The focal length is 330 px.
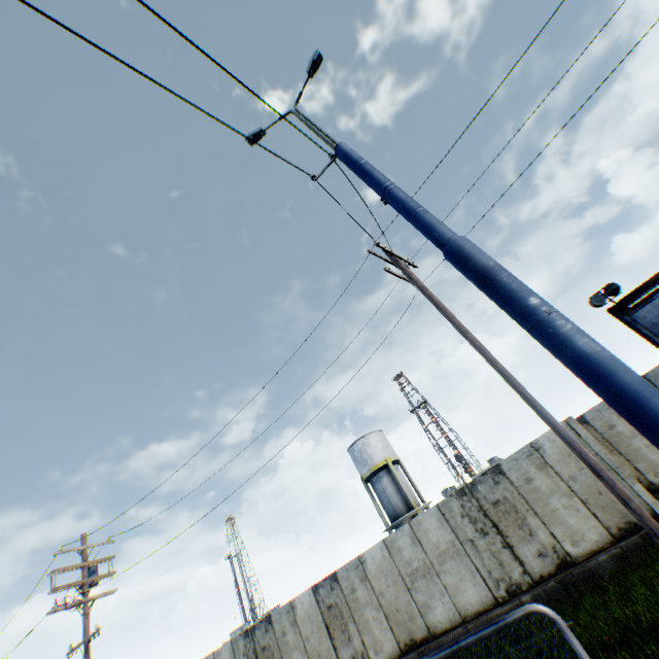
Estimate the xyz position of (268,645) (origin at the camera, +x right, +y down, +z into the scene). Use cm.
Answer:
(-243, 1250, 1305)

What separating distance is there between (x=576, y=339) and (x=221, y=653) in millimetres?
19038

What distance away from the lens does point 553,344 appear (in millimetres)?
2738

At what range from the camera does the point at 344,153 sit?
4.88 meters

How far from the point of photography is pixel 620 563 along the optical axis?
8516 millimetres

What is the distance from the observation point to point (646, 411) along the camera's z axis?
230 cm

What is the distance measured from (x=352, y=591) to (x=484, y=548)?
5095mm

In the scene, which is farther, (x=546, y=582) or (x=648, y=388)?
(x=546, y=582)

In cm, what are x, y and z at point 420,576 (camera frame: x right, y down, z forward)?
(301, 816, 1090)

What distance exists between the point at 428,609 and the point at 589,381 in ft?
38.4

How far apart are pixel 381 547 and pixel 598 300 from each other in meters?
12.9

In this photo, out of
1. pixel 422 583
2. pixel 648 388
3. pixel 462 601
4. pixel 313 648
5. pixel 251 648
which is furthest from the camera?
pixel 251 648

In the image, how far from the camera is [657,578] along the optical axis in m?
6.88

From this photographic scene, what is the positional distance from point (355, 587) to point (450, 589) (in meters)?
3.44

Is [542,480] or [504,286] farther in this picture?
[542,480]

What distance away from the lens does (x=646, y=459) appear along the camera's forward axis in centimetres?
1115

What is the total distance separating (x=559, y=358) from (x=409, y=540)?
1120 cm

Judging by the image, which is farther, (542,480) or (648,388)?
(542,480)

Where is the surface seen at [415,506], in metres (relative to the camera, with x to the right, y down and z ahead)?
(7.35, 15.09, 28.16)

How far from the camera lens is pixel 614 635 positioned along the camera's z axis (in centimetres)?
608

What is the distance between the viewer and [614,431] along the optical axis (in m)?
11.8

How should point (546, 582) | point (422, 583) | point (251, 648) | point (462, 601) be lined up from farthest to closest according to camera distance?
point (251, 648)
point (422, 583)
point (462, 601)
point (546, 582)

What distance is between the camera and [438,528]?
434 inches
